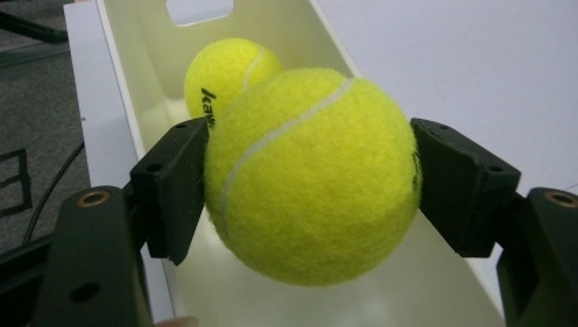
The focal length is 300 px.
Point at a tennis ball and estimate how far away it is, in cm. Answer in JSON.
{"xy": [314, 176], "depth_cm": 7.5}
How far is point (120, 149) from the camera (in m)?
0.21
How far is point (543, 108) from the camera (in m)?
0.24
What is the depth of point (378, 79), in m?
0.25
